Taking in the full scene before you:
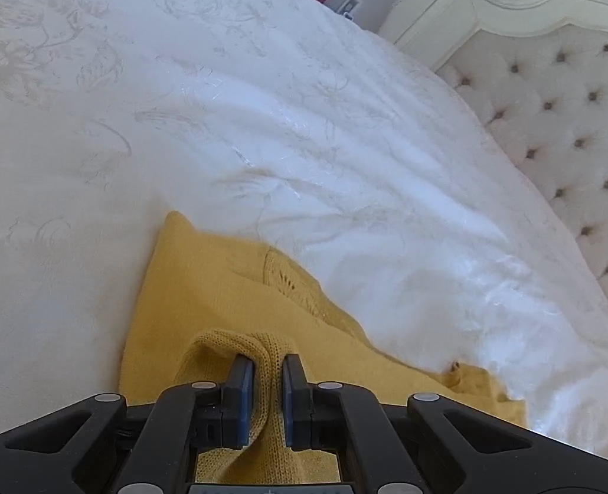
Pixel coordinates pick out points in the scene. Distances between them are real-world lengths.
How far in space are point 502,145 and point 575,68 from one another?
1.234ft

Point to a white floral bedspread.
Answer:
(9, 107)

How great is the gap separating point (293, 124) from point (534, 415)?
0.465 metres

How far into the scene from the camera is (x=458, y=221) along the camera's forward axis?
611mm

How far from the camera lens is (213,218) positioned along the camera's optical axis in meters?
0.299

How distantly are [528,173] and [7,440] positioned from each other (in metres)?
1.480

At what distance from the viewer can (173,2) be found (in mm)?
444

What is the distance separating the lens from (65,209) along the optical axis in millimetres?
215

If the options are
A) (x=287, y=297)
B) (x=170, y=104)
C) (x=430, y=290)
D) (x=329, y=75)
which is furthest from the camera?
(x=329, y=75)

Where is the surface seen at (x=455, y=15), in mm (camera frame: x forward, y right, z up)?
(1289, 529, 789)

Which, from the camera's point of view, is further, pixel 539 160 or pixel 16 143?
pixel 539 160

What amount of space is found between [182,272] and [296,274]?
102 millimetres

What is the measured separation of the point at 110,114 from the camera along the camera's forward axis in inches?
11.01

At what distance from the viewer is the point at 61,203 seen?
216mm

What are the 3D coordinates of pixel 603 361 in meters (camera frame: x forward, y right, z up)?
(0.787, 0.674, -0.243)

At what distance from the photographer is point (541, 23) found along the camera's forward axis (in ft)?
3.750

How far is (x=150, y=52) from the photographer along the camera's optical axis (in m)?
0.351

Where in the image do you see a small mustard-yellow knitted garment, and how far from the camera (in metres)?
(215, 284), 0.246 metres

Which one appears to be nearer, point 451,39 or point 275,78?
point 275,78
